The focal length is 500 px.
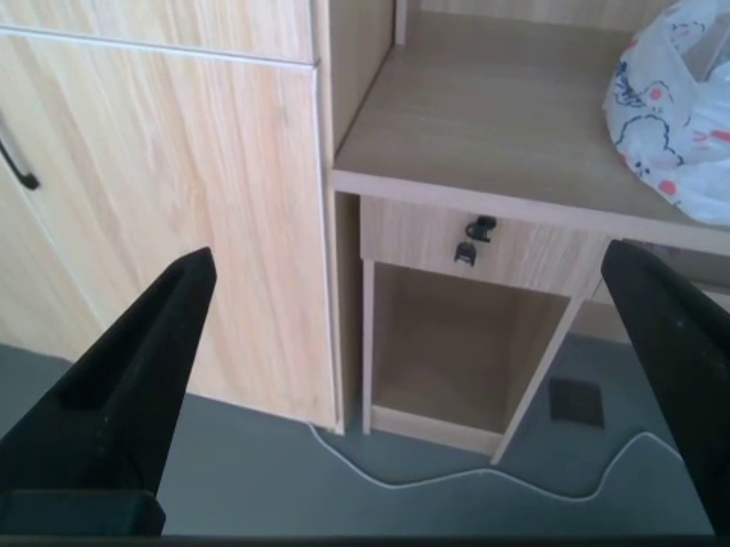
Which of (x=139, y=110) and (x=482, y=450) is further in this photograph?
(x=482, y=450)

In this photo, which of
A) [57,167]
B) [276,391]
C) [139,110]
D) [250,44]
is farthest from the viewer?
[276,391]

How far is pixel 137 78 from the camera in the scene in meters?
0.486

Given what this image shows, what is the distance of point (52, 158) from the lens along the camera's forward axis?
1.945 ft

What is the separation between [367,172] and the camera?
0.515 metres

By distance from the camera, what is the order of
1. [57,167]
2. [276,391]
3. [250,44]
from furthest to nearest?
[276,391] → [57,167] → [250,44]

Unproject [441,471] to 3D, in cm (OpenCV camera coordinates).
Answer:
(15.2, 38.7, 97.6)

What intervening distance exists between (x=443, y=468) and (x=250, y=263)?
0.597 meters

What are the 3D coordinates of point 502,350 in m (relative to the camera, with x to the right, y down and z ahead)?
(0.273, 0.151, 0.989)

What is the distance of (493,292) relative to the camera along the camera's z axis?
41.98 inches

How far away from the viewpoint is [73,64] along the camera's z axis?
493 millimetres

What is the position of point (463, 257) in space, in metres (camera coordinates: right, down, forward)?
(0.110, -0.018, 0.559)

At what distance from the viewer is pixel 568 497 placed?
94.9cm

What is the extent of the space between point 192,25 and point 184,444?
31.07 inches

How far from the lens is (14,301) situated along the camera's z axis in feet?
2.889

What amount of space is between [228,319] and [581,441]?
73.8 centimetres

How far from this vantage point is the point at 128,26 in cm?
45.1

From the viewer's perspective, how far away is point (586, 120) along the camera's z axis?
58.0cm

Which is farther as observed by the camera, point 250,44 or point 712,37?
point 712,37

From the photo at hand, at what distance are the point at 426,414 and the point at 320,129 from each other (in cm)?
60.7

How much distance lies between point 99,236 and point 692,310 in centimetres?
71.9

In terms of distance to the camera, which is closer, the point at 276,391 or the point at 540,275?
the point at 540,275

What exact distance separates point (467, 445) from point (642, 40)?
0.734m
